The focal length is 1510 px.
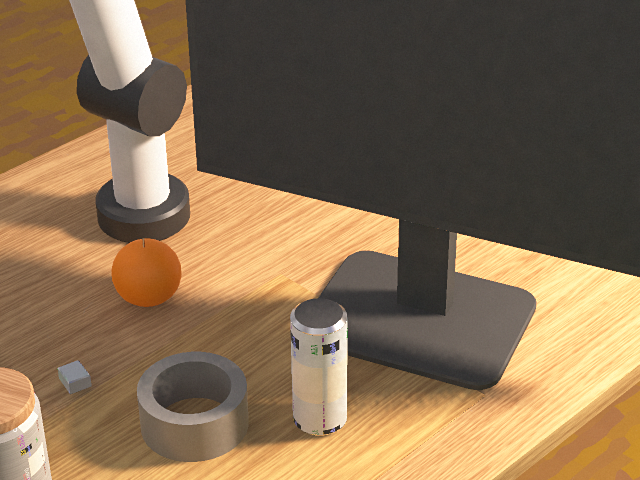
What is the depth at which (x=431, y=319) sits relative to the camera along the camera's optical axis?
5.207ft

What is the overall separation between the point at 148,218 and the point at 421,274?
1.084 feet

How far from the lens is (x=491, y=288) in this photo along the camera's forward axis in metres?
1.629

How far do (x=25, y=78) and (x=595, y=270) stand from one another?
2315 millimetres

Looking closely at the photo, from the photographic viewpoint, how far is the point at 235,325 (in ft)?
5.243

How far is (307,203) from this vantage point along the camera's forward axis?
5.846ft

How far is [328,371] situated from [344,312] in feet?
0.189

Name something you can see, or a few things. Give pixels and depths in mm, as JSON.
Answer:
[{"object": "block", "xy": [74, 377], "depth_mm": 1509}]

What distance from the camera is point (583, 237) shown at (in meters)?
1.451

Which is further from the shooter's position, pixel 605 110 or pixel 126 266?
pixel 126 266

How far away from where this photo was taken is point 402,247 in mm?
1564

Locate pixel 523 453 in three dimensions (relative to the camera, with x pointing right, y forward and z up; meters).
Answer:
(0.194, 1.441, -0.204)

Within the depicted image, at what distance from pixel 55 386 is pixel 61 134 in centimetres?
203.2

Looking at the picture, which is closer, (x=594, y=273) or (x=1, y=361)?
(x=1, y=361)

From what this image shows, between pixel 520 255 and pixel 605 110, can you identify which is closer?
pixel 605 110

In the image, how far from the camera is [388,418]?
58.24 inches

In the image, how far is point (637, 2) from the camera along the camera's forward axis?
1.293 metres

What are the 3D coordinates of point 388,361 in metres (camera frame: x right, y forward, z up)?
(0.070, 1.535, -0.124)
